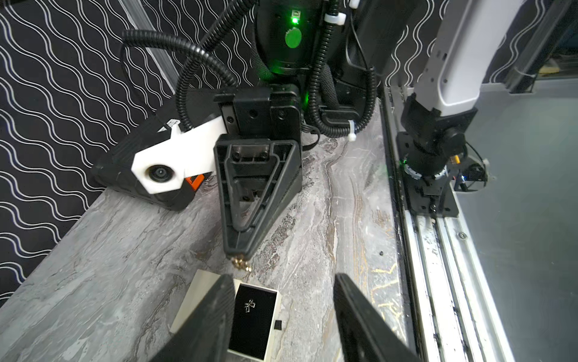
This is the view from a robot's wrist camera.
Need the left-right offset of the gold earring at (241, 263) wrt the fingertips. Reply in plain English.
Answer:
Measured sideways from the fingers, the position of the gold earring at (241, 263) is 0.025 meters left.
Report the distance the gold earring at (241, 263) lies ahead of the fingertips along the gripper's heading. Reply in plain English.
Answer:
Looking down the gripper's axis, the fingertips are behind the gold earring at (241, 263) by 0.017 meters.
